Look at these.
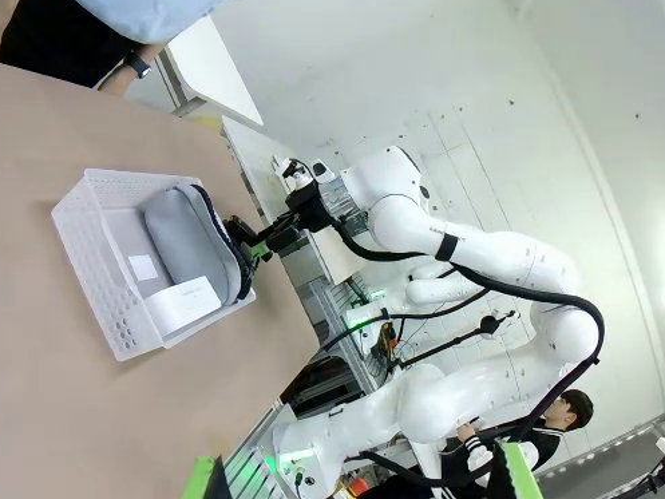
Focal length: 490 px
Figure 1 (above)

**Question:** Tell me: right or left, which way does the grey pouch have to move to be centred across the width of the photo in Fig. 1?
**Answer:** right

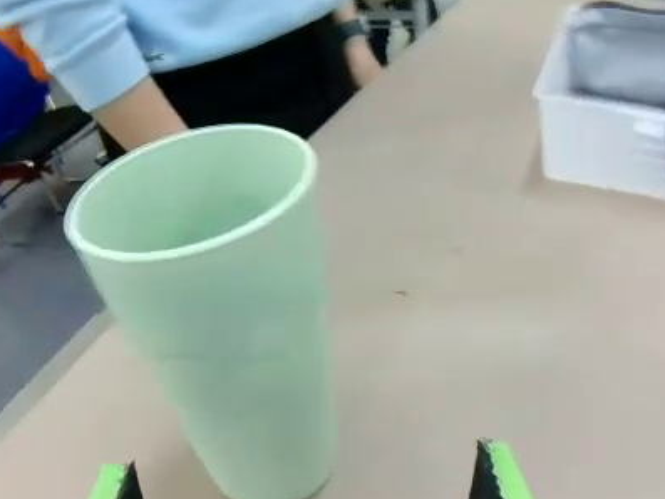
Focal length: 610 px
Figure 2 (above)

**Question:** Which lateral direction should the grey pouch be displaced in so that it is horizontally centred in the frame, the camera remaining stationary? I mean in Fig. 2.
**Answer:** left

